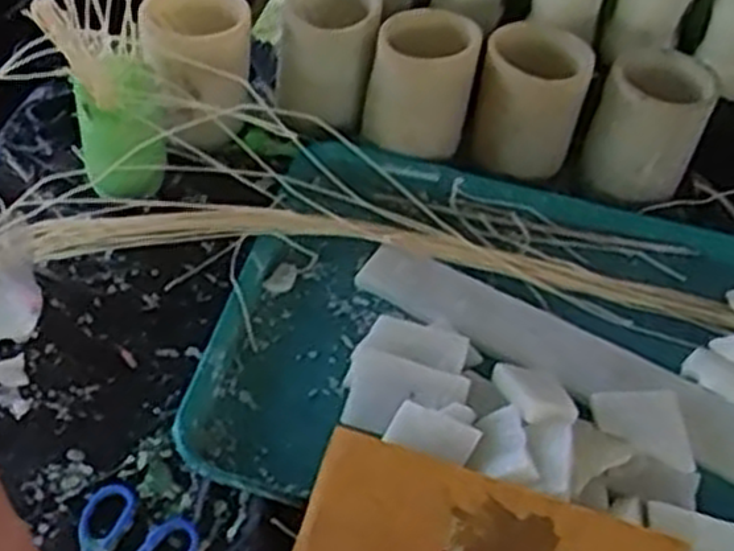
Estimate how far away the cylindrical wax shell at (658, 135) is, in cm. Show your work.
Edge pixels: (676, 50), (612, 201)
Real span ≈ 13.7 cm
Span in pixels = √((676 - 612)² + (201 - 50)²) = 164 px
Focal length ≈ 960 px
Depth = focal length × real span / span in pixels = 960 × 13.7 / 164 = 80.2 cm
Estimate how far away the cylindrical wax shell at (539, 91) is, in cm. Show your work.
Edge pixels: (545, 24), (514, 179)
Real span ≈ 13.6 cm
Span in pixels = √((545 - 514)² + (179 - 24)²) = 158 px
Depth = focal length × real span / span in pixels = 960 × 13.6 / 158 = 82.6 cm
